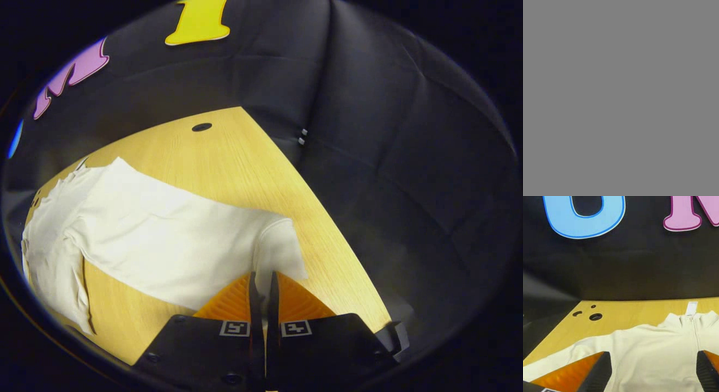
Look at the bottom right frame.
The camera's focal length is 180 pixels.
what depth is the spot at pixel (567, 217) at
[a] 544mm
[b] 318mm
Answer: a
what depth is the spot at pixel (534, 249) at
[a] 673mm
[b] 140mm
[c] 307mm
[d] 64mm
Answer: a
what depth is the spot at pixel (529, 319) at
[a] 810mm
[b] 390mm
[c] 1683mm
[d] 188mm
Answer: a
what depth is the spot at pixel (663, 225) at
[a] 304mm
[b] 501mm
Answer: b
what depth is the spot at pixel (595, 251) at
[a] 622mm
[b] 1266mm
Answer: a
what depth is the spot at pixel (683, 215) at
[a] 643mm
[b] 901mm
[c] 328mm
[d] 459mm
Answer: d
